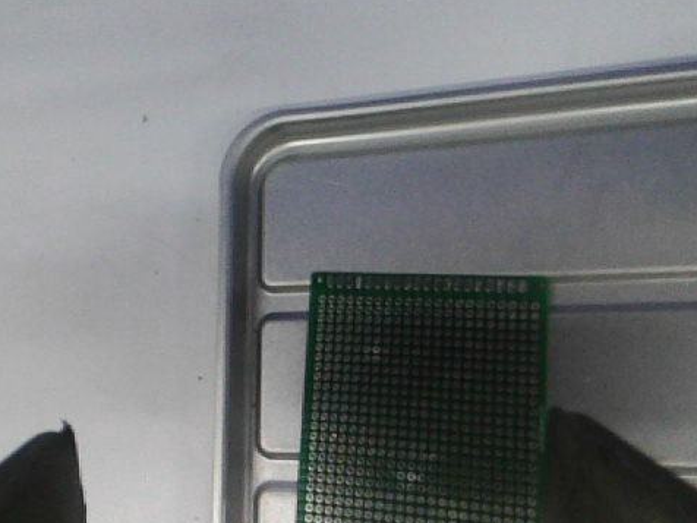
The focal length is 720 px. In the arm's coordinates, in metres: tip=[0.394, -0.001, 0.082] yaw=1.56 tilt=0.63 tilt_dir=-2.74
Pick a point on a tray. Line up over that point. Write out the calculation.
Tray: pixel (618, 185)
Going straight down, the gripper lands at: (390, 461)
Error right in the image ≈ 0.058 m
Error up in the image ≈ 0.065 m
Image right, in the arm's axes = (cos(yaw), sin(yaw)) = (cos(1.56), sin(1.56)) = (0.011, 1.000)
Image up, in the arm's axes = (-sin(yaw), cos(yaw)) = (-1.000, 0.011)
Move = error right × image right + error up × image up = 0.058 × (0.011, 1.000) + 0.065 × (-1.000, 0.011) = (-0.064, 0.059) m
New position = tip + move = (0.394, -0.001) + (-0.064, 0.059) = (0.330, 0.058) m
Distance to move = √((-0.064)² + 0.059²) = 0.087 m
Lined up before the move (within 0.02 m)? 0.087 ≥ 0.02, so no
